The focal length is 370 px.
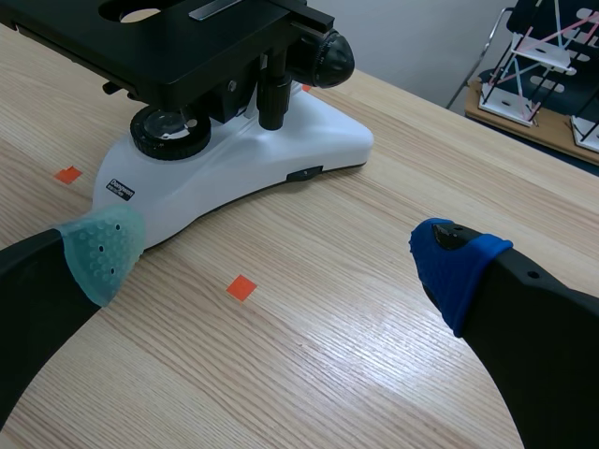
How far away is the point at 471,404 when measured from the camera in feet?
0.963

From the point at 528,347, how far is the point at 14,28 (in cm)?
28.1

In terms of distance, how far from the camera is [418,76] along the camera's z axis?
1.408m

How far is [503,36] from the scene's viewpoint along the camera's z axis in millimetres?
1196

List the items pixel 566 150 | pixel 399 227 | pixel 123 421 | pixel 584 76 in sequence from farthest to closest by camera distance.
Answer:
pixel 584 76 > pixel 566 150 > pixel 399 227 > pixel 123 421

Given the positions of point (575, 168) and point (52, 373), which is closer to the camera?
point (52, 373)

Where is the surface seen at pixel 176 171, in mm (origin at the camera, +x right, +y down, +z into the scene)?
(-105, -42, 299)

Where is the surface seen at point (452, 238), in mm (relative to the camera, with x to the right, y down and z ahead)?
(40, 5, 100)

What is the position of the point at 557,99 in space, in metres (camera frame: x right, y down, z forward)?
(0.794, -0.388, 1.139)

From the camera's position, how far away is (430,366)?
12.08 inches

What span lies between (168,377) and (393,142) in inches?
14.44

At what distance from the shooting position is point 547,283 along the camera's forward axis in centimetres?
7.4

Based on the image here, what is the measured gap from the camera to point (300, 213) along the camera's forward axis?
381 millimetres

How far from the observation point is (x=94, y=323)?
287 millimetres

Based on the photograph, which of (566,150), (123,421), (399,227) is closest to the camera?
(123,421)

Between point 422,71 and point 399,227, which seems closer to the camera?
point 399,227

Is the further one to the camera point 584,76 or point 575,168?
point 584,76

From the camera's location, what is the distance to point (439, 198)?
0.424 meters

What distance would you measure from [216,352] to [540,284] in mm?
260

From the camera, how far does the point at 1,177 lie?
354 mm

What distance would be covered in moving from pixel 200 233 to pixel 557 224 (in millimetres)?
405

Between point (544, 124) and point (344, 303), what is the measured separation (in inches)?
42.02

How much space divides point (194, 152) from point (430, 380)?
27.1cm
